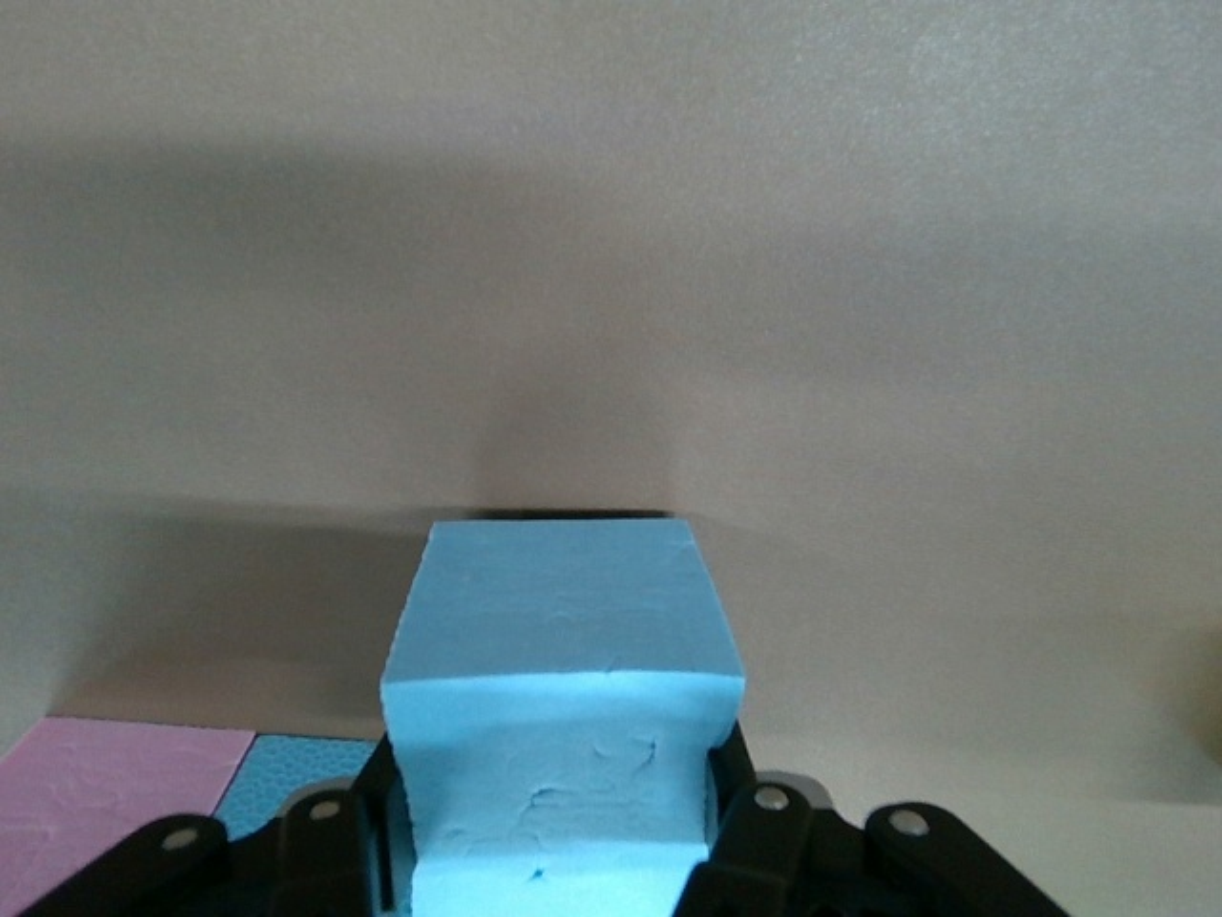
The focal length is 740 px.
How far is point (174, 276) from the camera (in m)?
0.160
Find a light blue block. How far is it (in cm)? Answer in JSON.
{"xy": [562, 682], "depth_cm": 12.5}
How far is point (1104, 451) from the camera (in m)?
0.178
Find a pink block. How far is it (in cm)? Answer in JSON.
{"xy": [83, 782], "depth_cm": 19.6}
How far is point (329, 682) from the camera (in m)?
0.206
